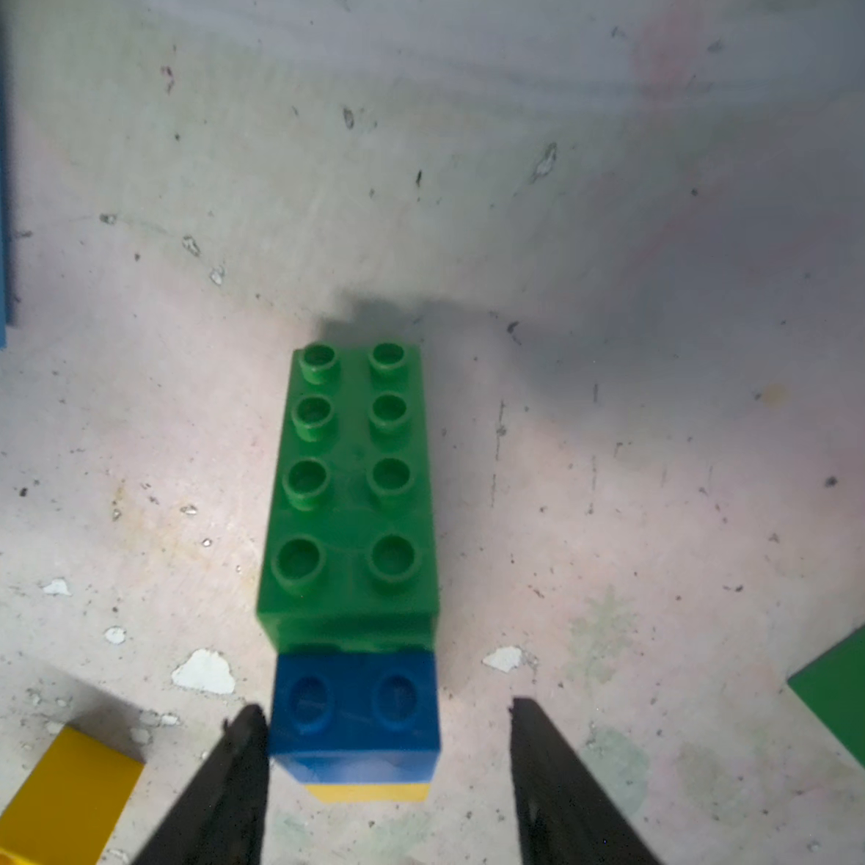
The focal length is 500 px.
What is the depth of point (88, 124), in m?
0.12
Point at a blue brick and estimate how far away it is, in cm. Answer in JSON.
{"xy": [352, 704], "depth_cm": 8.1}
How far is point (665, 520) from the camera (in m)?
0.15
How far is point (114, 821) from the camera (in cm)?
16.4
